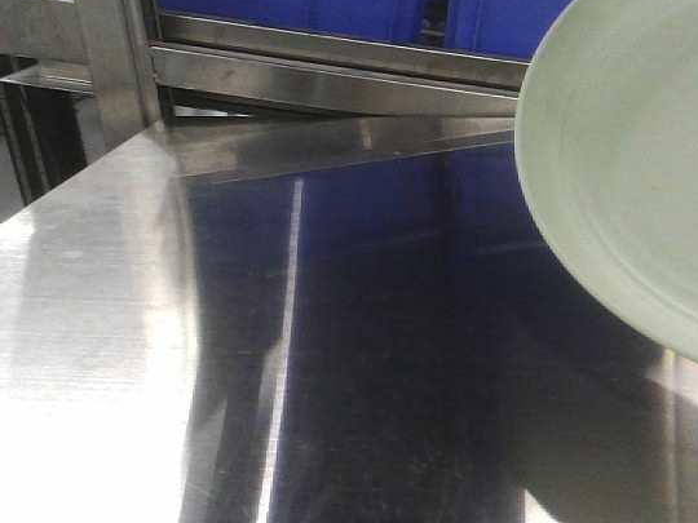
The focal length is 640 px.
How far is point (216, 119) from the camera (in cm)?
75.5
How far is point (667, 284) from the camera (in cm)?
24.9
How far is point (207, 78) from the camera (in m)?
0.660
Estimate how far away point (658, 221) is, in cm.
26.2
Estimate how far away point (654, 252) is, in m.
0.257
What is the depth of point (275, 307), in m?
0.347
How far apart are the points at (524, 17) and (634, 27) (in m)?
0.404
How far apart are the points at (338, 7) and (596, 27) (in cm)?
50.8
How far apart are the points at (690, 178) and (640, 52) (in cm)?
7.7
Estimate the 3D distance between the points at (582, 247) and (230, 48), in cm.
54.5
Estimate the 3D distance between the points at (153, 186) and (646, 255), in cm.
58.7
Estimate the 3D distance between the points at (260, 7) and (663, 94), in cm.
57.6
